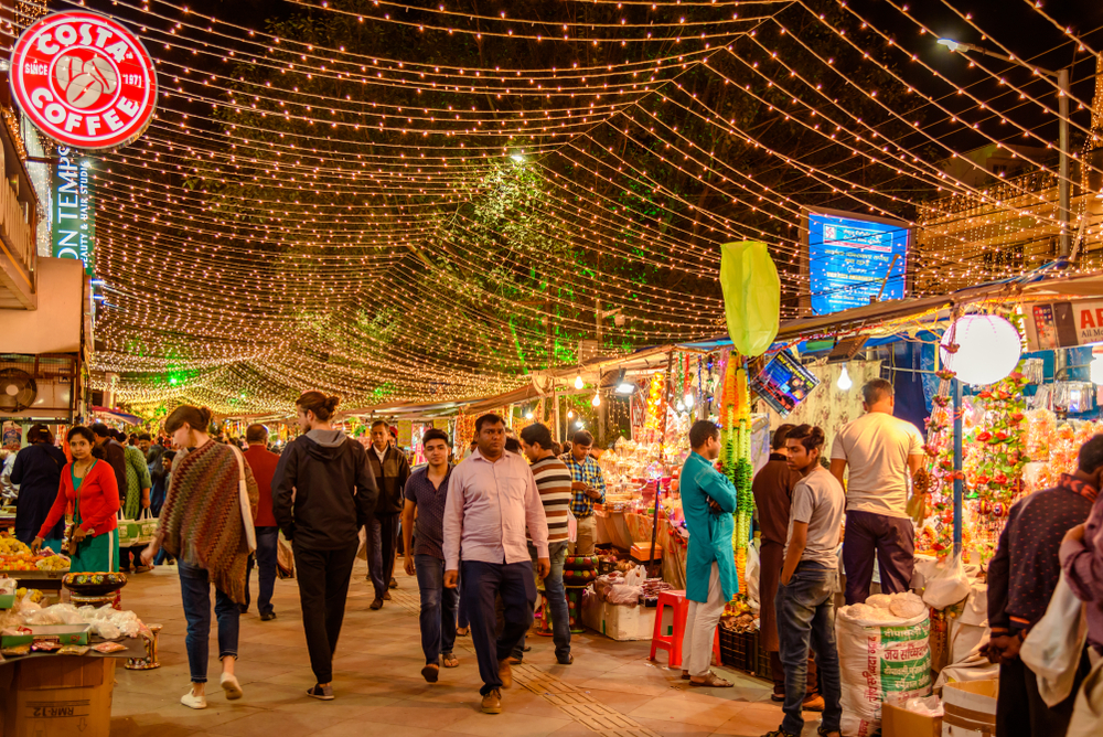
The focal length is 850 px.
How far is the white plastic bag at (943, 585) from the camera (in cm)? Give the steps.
Opposite edges: (950, 554), (950, 604)
True size ≈ 30.9 cm
Size in pixels = 604 - 554 = 50 px
Depth = focal length · true size / size in pixels = 850 · 30.9 / 50 = 525.3 cm
